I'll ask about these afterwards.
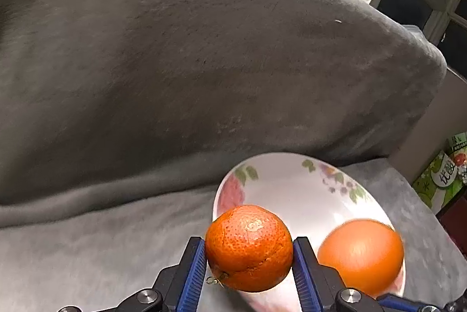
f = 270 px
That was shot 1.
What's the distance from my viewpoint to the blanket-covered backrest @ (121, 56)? 4.8 in
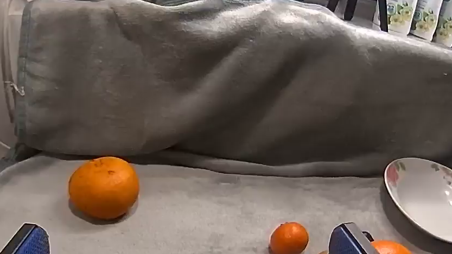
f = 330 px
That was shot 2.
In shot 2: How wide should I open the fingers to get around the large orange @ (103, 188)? 2.9 in
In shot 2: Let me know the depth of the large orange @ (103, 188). 12.3 in
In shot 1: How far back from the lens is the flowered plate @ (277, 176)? 10.0 in
